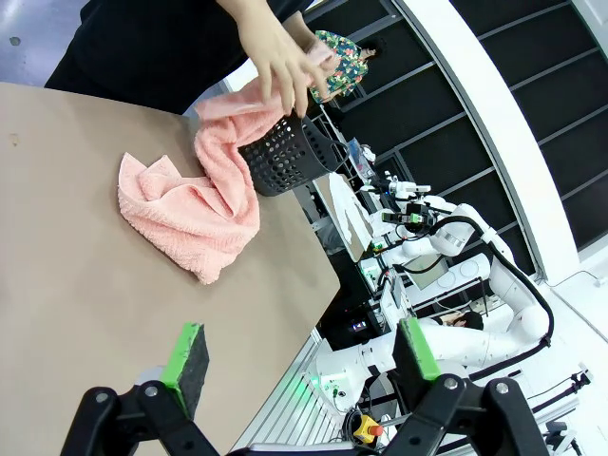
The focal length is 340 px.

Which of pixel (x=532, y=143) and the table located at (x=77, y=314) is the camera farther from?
Pixel (x=532, y=143) is further.

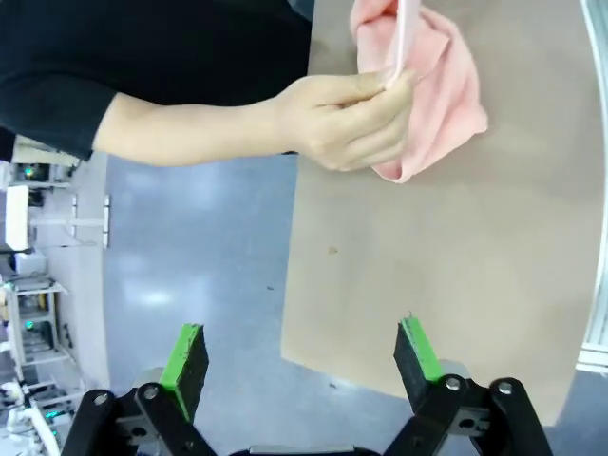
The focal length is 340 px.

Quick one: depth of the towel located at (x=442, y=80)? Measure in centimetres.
Depth: 49.8 centimetres.

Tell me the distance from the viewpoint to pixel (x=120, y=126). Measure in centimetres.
43.9 centimetres from the camera.

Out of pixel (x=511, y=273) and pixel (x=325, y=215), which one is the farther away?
That's pixel (x=325, y=215).

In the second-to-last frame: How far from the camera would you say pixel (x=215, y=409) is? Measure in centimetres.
Its depth is about 43.3 centimetres.

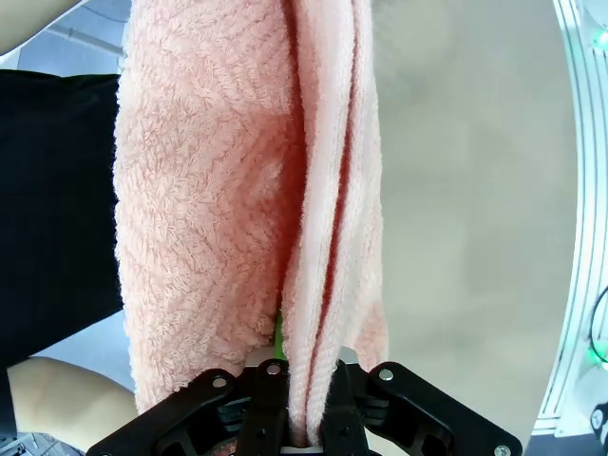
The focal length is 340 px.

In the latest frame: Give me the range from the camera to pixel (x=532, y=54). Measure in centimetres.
Pixel (x=532, y=54) sits about 38.0 centimetres away.

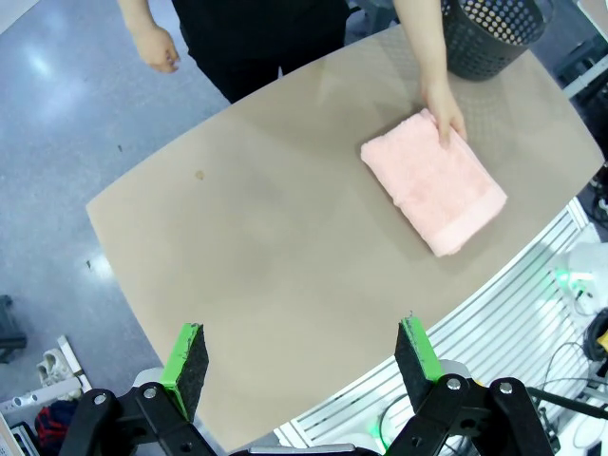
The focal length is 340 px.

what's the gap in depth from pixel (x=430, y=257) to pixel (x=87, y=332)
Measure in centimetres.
81.9 centimetres behind.

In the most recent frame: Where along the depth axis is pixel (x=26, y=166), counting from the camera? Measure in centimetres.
Around 158.3 centimetres.

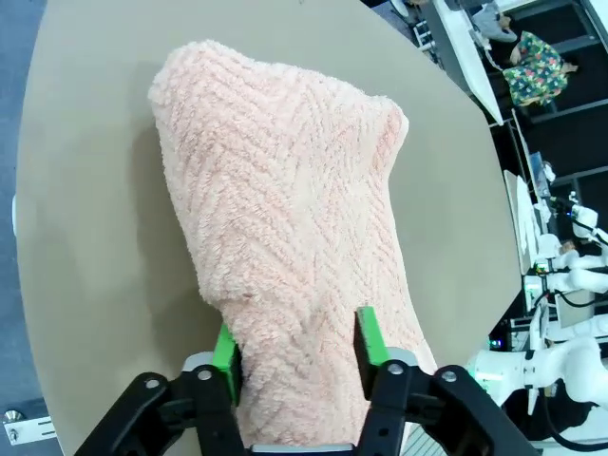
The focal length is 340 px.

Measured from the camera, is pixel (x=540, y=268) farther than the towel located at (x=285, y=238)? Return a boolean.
true

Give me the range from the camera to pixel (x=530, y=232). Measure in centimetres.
Maybe 202.5 centimetres.

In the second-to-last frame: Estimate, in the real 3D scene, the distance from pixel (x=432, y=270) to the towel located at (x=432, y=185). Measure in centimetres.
About 16.4 centimetres.

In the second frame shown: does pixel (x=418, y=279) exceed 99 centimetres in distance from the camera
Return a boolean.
false

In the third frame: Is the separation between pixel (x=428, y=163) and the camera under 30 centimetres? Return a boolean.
false

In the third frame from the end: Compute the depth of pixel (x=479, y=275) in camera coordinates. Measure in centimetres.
Estimated at 44.3 centimetres.

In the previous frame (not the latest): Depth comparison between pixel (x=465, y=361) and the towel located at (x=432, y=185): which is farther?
Pixel (x=465, y=361) is more distant.

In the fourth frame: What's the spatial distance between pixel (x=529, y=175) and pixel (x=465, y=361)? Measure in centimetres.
I'd say 47.2 centimetres.

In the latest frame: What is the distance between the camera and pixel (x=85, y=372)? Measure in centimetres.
Estimated at 13.8 centimetres.

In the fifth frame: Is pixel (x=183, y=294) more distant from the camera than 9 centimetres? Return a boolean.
true

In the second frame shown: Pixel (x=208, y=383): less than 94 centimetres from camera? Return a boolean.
false

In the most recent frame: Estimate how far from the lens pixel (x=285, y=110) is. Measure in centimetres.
That's 17.0 centimetres.

